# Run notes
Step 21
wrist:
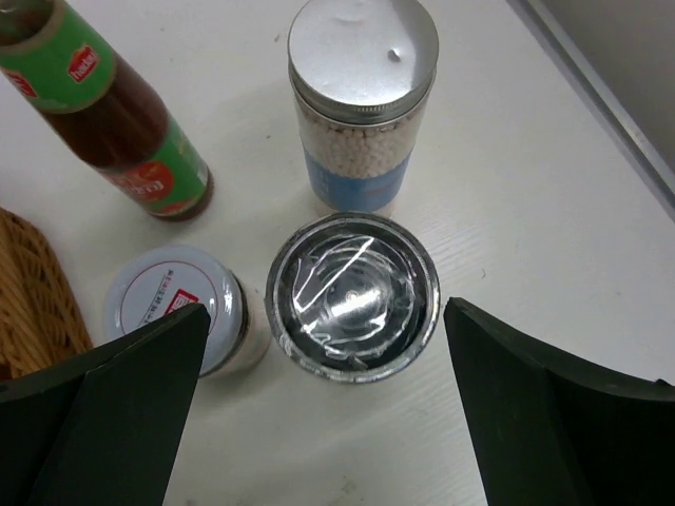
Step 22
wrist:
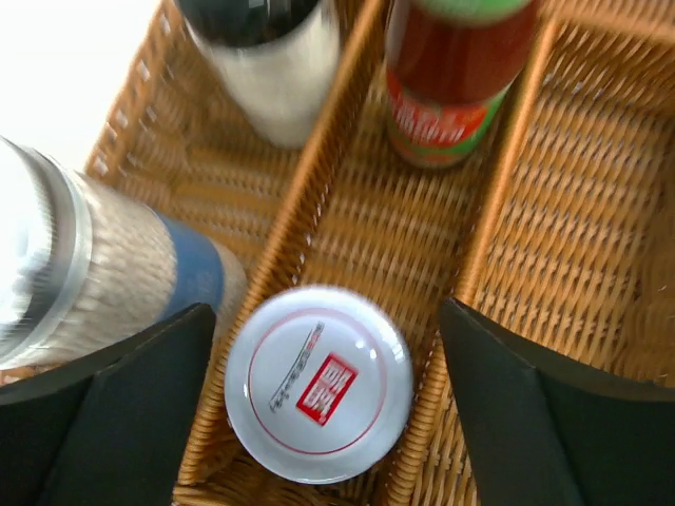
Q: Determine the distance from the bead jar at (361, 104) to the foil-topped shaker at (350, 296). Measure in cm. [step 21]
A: It's about 6.9 centimetres.
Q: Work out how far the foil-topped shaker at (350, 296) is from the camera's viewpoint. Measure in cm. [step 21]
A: The depth is 14.9 centimetres.
